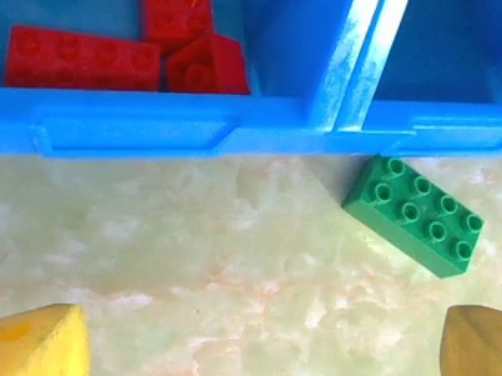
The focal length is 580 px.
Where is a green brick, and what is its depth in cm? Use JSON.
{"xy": [391, 199], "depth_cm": 27.8}
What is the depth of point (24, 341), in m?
0.08
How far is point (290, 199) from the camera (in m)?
0.28
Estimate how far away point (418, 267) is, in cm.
29.1
